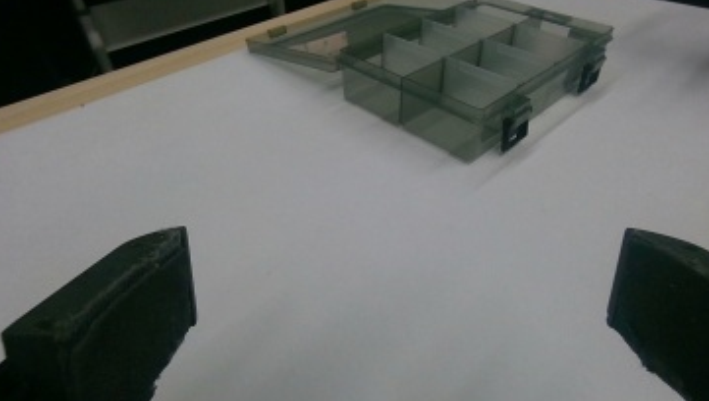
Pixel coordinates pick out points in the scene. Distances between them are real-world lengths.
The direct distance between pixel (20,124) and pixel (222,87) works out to 6.2 inches.
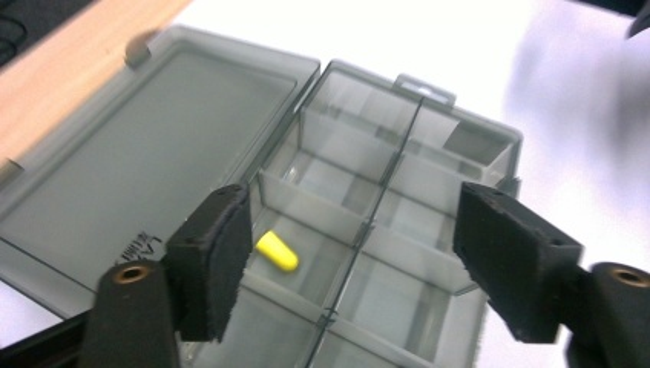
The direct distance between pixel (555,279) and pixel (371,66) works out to 9.6 inches.
